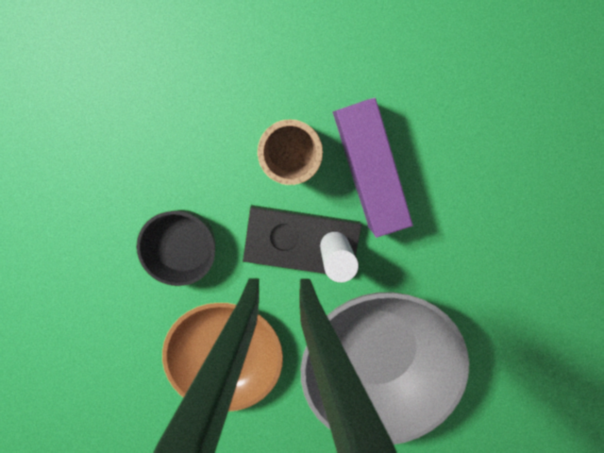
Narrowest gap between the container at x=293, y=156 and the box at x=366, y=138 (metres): 0.015
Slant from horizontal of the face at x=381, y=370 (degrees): 0
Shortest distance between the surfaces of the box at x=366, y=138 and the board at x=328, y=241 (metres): 0.004
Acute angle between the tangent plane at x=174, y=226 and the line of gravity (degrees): 90
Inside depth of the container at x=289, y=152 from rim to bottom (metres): 0.040
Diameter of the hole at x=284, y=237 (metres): 0.019
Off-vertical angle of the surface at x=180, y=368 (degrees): 41
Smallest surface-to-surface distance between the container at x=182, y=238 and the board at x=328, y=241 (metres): 0.019
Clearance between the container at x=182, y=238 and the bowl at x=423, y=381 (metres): 0.078
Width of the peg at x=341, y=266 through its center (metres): 0.019
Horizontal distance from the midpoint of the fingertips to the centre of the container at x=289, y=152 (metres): 0.041
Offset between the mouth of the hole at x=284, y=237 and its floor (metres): 0.004
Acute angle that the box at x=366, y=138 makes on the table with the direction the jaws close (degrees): 70
